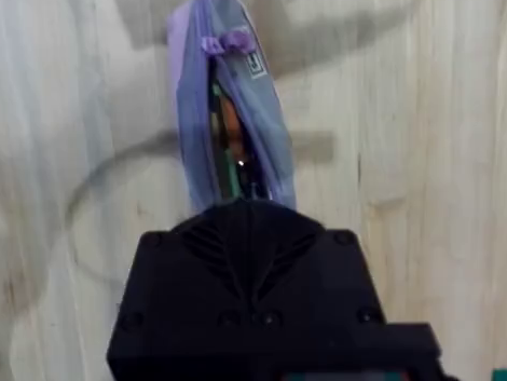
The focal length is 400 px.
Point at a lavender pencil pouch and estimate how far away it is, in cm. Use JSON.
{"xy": [234, 139], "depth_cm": 28.5}
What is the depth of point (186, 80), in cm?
27.9
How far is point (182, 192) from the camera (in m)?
0.366
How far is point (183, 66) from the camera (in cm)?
28.2
